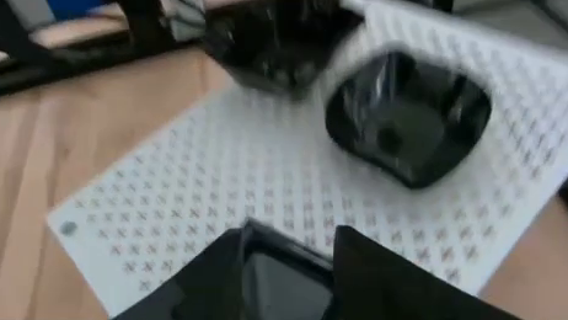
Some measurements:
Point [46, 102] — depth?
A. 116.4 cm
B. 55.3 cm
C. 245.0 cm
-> B.
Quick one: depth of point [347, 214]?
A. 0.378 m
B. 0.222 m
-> B.
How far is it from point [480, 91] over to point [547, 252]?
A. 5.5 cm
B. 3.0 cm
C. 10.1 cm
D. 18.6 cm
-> D.
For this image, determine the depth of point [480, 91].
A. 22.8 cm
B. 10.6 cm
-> A.
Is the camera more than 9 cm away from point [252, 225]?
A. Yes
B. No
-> A.
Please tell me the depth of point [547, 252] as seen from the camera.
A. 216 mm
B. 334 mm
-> B.
